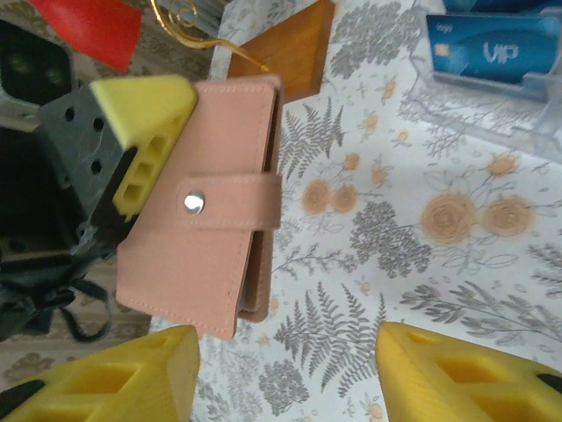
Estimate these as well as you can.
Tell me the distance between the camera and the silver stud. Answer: It's roughly 13.9 cm from the lens.
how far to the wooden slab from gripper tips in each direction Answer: Move the gripper 1.5 cm to the right, 7.6 cm up and 42.0 cm forward.
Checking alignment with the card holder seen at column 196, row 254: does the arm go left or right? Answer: Left for the card holder.
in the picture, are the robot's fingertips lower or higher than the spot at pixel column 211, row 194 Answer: The robot's fingertips are lower in the picture.
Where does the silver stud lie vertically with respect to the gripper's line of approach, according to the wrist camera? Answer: Go 1.6 cm up.
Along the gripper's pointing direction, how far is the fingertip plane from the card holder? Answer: Roughly 5.3 cm ahead of the tips.
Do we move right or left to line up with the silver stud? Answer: That's left.
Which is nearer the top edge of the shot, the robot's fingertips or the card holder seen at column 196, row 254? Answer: The card holder seen at column 196, row 254 is nearer the top of the shot than the robot's fingertips.
